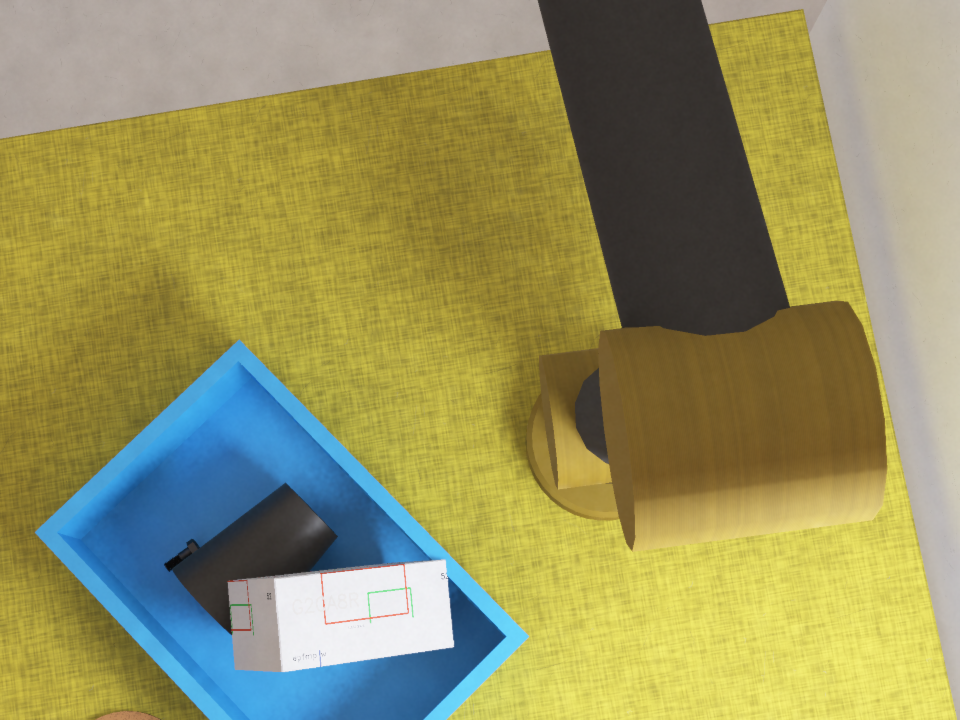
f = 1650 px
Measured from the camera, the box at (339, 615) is 112.3 cm away.
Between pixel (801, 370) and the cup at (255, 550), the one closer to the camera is pixel (801, 370).
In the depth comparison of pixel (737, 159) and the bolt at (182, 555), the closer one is pixel (737, 159).
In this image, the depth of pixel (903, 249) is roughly 125.4 cm.
